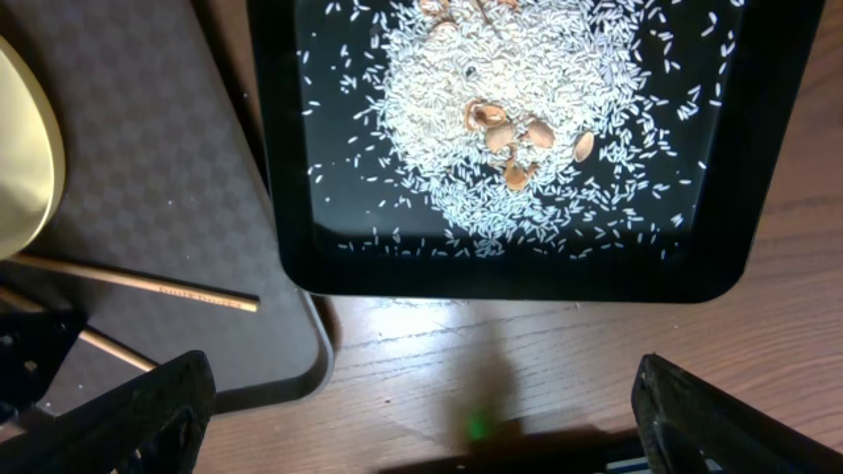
<question>Does the TCP fall short of the yellow plate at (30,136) after 27 cm along its heading? Yes or no?</question>
<answer>no</answer>
<question>How far laterally do the gripper fingers have to travel to be aligned with the yellow plate? (in centimeters)</question>
<answer>left 25.5 cm</answer>
<question>In the wrist-mounted camera's frame, is an up or a down shift needed to point at the yellow plate?</question>
<answer>up</answer>
